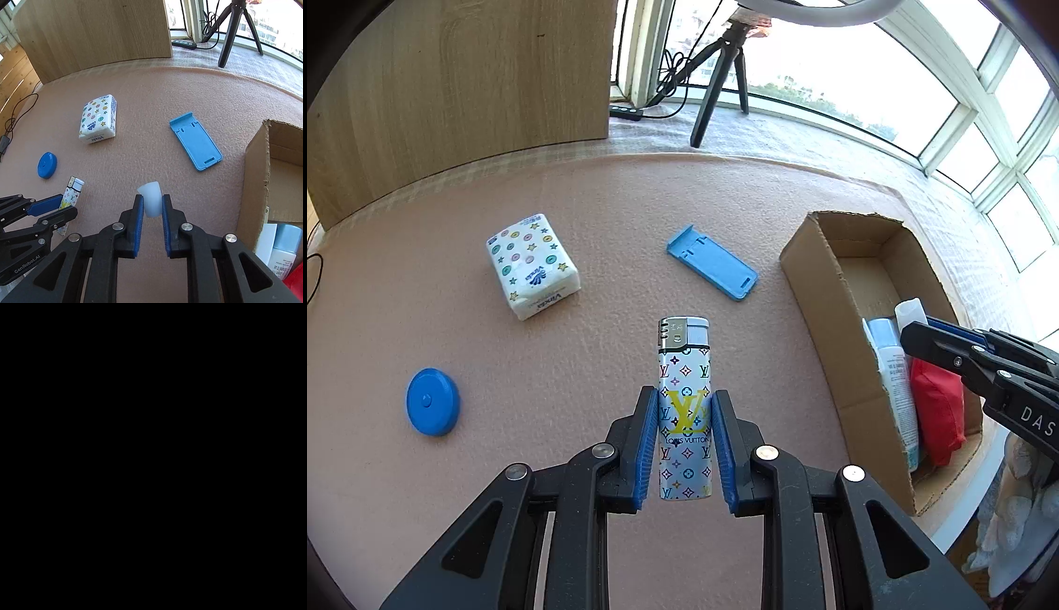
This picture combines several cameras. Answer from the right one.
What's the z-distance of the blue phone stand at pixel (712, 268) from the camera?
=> 0.235m.
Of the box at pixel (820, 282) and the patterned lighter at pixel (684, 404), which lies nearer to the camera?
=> The patterned lighter sits closer.
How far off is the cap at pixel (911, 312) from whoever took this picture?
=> 0.127m, roughly.
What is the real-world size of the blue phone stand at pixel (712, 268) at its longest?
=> About 0.079m, I think.
